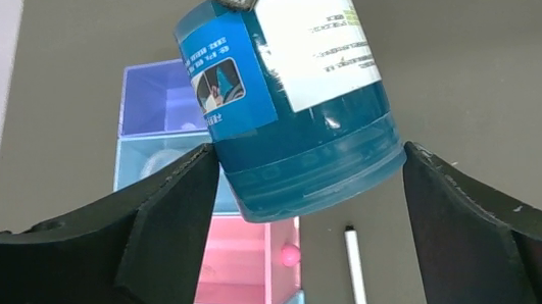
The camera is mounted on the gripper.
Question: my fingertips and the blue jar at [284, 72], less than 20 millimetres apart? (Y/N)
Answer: N.

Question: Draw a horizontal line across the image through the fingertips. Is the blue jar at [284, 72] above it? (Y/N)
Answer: Y.

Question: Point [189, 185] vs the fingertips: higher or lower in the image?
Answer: Lower.

